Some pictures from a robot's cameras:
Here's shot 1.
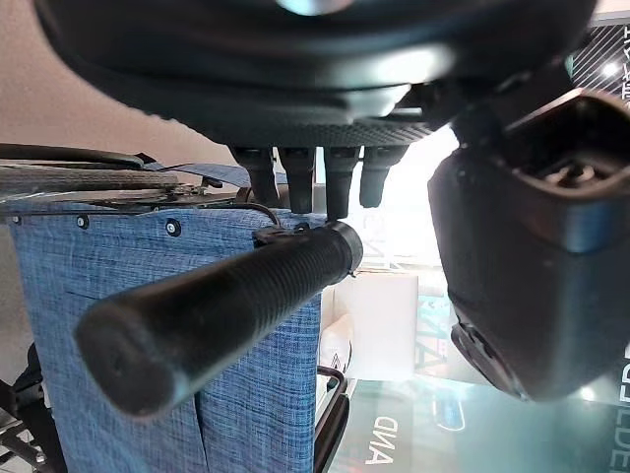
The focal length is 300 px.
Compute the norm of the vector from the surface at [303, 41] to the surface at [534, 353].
0.073 m
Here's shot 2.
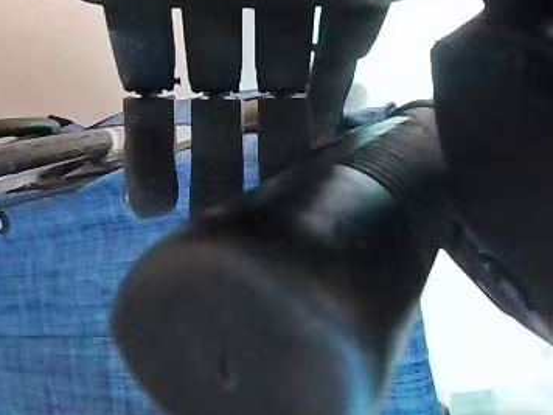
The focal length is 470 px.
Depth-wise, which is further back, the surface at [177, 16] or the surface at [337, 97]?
the surface at [177, 16]
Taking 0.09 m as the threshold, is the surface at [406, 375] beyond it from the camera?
yes
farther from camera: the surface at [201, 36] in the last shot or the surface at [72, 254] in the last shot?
the surface at [72, 254] in the last shot
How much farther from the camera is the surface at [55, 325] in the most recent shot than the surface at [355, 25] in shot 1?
0.242 m
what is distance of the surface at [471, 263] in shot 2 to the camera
0.073 m
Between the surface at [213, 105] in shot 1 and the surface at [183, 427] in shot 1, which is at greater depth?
the surface at [183, 427] in shot 1
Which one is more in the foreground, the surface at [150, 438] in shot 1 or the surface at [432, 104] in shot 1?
the surface at [432, 104] in shot 1
